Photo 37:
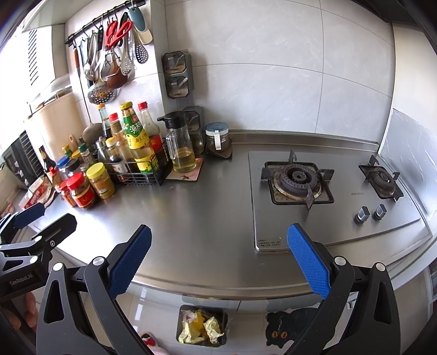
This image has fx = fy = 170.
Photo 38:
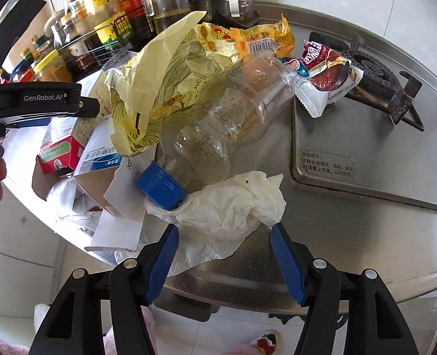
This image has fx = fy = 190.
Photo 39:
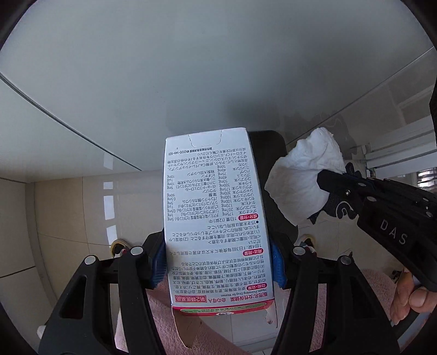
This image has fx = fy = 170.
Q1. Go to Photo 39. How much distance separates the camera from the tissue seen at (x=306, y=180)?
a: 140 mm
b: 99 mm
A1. a

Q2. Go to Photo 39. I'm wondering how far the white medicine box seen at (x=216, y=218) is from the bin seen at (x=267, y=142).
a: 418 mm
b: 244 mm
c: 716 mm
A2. b

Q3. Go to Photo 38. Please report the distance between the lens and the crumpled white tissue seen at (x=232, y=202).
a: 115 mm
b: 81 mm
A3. a

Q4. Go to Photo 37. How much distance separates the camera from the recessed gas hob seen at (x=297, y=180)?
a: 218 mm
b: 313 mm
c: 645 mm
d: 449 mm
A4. d

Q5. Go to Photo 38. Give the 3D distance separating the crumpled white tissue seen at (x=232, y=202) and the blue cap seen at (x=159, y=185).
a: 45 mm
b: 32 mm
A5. a

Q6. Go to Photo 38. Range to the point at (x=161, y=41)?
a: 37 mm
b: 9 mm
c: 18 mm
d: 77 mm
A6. d

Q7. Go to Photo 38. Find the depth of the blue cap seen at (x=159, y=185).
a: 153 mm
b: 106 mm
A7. b

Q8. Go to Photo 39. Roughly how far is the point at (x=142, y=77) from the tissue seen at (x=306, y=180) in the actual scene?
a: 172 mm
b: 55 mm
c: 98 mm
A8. a

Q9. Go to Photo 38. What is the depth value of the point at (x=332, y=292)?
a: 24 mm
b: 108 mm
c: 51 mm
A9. c

